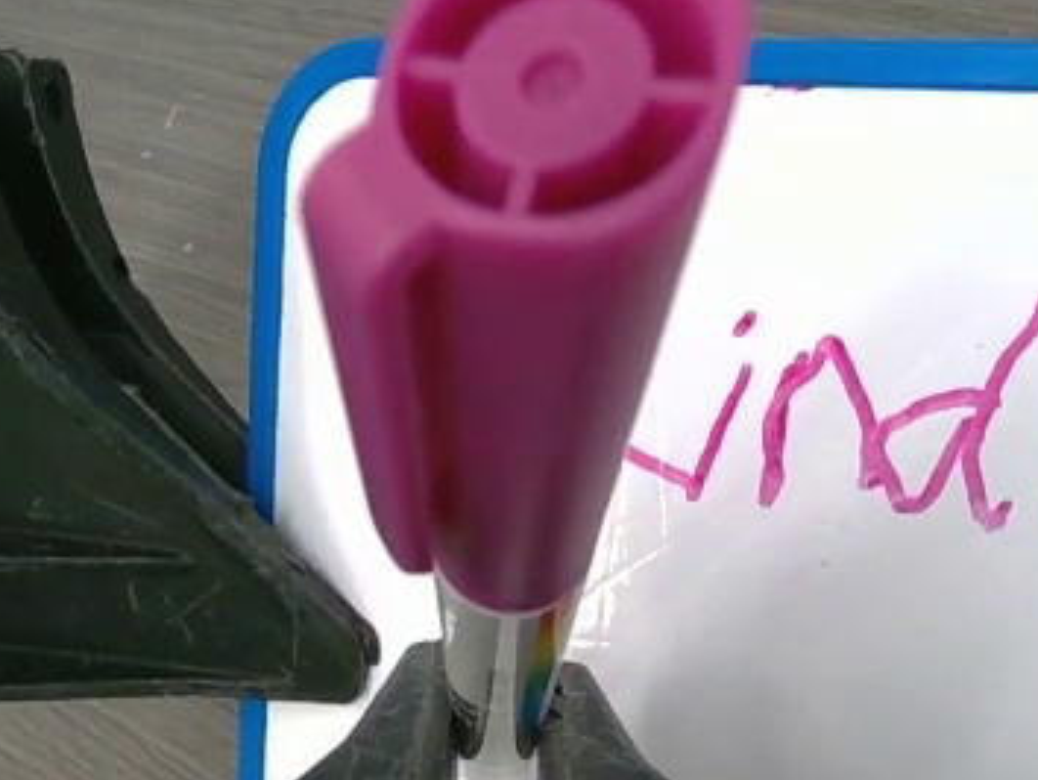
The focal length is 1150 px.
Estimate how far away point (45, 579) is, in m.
0.188
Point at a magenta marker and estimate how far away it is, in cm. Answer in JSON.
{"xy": [499, 224], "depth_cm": 4.4}
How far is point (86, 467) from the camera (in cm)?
18.2
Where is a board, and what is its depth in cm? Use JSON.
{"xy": [1027, 541], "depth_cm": 14.5}
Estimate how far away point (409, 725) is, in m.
0.115
